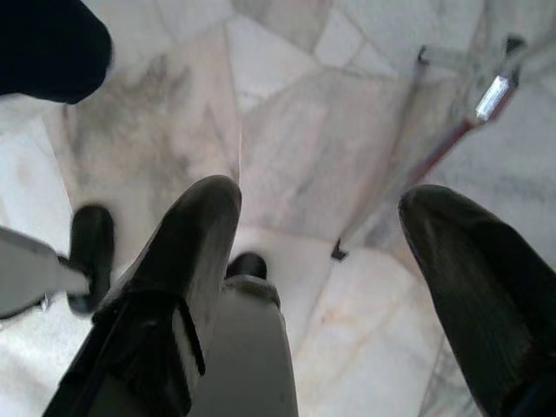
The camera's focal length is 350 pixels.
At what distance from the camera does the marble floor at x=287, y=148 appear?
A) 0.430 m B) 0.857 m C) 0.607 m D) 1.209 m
C) 0.607 m
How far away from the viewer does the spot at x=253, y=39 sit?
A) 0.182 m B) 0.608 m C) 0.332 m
B) 0.608 m
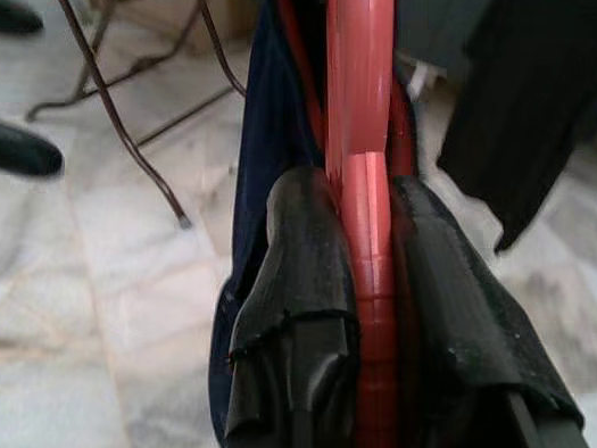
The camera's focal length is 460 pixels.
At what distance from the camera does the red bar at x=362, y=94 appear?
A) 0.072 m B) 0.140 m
A) 0.072 m
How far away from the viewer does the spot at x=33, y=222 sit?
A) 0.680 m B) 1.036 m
B) 1.036 m
